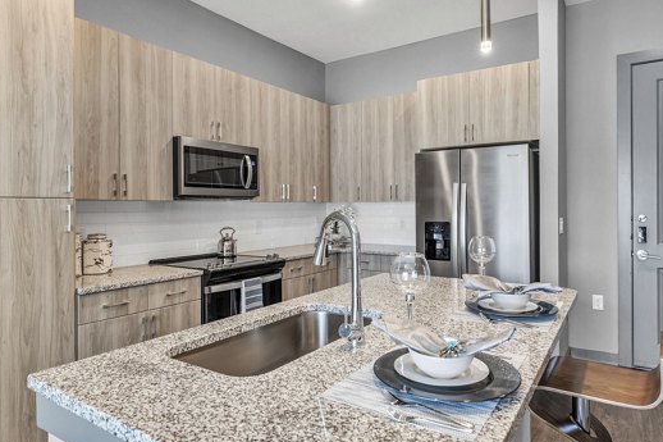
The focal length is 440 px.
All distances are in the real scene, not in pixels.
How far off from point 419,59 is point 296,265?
235cm

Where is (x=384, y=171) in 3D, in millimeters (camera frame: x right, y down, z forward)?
(510, -477, 4215)

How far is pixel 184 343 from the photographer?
1.29m

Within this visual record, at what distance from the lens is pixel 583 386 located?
1430 mm

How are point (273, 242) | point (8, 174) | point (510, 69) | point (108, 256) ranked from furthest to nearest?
point (273, 242) > point (510, 69) > point (108, 256) > point (8, 174)

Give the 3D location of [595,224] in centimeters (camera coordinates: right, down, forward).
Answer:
(208, 3, 342)

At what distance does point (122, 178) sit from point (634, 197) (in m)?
3.62

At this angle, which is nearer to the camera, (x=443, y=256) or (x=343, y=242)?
(x=443, y=256)

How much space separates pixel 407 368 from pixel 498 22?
12.2 ft

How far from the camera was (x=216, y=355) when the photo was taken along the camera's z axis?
4.55 feet

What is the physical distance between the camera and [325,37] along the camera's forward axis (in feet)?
13.9

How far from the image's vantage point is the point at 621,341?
3356 mm

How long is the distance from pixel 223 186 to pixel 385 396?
2697 mm

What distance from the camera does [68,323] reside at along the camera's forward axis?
2.29 m

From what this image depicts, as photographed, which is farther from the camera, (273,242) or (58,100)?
(273,242)

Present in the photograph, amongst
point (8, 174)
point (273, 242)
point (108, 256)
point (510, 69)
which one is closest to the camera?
point (8, 174)

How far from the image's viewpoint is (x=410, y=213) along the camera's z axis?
14.6 ft

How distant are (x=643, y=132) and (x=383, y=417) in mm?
3447

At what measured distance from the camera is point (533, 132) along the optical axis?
3234 mm

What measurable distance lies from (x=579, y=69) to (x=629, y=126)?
588 mm

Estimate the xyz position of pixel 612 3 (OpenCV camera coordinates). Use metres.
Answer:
(2.16, -1.67, 3.31)

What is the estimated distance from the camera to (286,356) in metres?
1.63

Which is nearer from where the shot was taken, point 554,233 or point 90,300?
point 90,300
